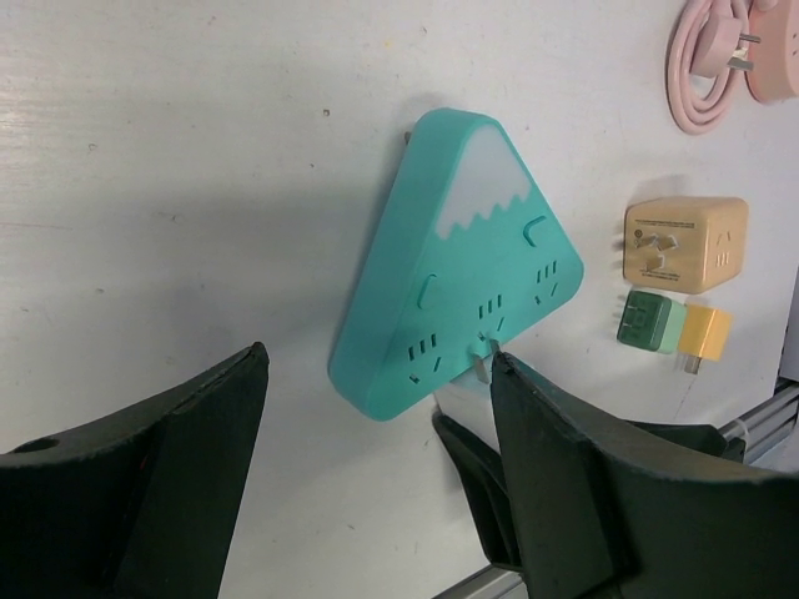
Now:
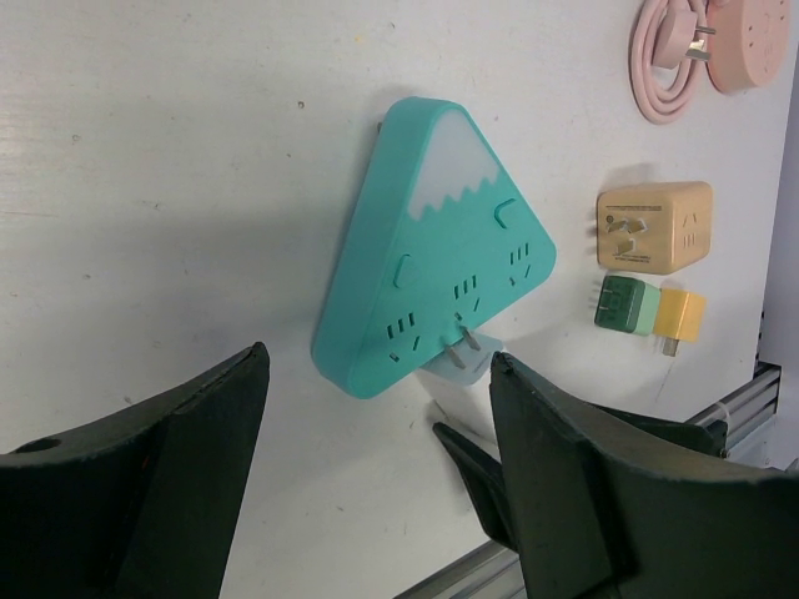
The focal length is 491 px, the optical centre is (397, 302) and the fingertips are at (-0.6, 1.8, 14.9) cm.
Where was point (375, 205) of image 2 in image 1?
[400, 221]
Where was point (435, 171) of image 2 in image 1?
[465, 188]
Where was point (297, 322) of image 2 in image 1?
[314, 340]
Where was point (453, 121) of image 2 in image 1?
[487, 136]
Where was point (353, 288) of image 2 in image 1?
[375, 307]
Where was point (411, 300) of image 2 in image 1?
[434, 321]
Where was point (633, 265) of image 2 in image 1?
[661, 282]
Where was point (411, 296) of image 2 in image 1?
[434, 317]
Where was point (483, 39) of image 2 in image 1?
[517, 45]
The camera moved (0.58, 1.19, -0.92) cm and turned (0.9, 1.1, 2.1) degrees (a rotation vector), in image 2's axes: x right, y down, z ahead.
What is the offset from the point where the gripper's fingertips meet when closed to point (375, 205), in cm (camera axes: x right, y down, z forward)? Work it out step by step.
Match in image 1: (400, 221)
Lens distortion: small
Corrected for the turn = (400, 221) rotated by (-0.9, -1.1, -2.1) degrees = (388, 229)
Disparity in y = 229 - 205 = 24 px
Pixels from centre = 229 - 302 = -73 px
Depth = (focal length * move down - pixels from centre * move ahead) / disparity = (491 * 1.19 - (-73) * (-0.92)) / 24 = (584.29 - 67.16) / 24 = 517.13 / 24 = 21.5 cm
Right of the camera = (x - centre x) * depth / focal length = (375 - 397) * 21.5 / 491 = -1.0 cm
Down from the camera = (y - centre y) * depth / focal length = (205 - 302) * 21.5 / 491 = -4.2 cm
Offset = (right, down, depth) - fingertips = (-1.0, -4.2, 21.5) - (-0.6, 1.8, 14.9) = (-0.4, -6.0, 6.6) cm
Would closing now pinch that exact spot? no
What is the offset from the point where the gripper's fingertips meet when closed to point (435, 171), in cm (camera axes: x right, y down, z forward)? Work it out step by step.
Match in image 1: (465, 188)
Lens distortion: small
Corrected for the turn = (465, 188) rotated by (-0.9, -1.1, -2.1) degrees = (451, 194)
Disparity in y = 194 - 171 = 23 px
Pixels from centre = 194 - 302 = -108 px
Depth = (focal length * move down - pixels from centre * move ahead) / disparity = (491 * 1.19 - (-108) * (-0.92)) / 23 = (584.29 - 99.36) / 23 = 484.93 / 23 = 21.1 cm
Right of the camera = (x - centre x) * depth / focal length = (435 - 397) * 21.1 / 491 = 1.6 cm
Down from the camera = (y - centre y) * depth / focal length = (171 - 302) * 21.1 / 491 = -5.6 cm
Offset = (right, down, depth) - fingertips = (1.6, -5.6, 21.1) - (-0.6, 1.8, 14.9) = (2.2, -7.4, 6.2) cm
Would closing now pinch that exact spot? no
